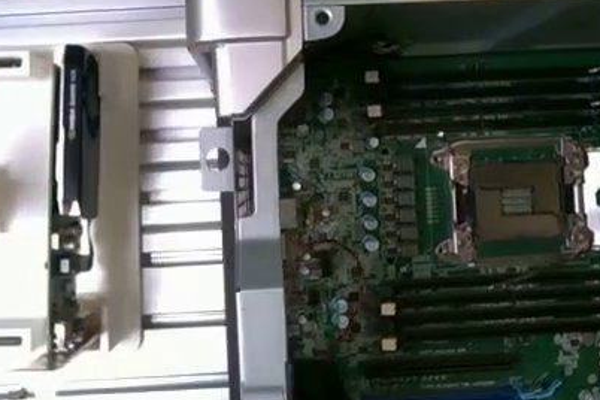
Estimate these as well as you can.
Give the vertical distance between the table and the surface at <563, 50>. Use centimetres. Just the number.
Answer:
1.9
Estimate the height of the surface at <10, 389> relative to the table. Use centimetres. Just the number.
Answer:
0.0
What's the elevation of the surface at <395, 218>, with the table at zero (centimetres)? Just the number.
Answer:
1.9
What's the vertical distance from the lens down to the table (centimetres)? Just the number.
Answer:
37.9
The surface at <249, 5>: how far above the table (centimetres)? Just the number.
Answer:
17.1
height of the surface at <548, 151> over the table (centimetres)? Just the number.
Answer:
1.7
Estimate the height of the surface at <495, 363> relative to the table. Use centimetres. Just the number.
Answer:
1.8
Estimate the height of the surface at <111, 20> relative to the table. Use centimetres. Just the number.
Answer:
0.0
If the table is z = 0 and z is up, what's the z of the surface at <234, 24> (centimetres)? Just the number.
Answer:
17.0
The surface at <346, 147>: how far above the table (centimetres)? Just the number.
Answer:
1.7
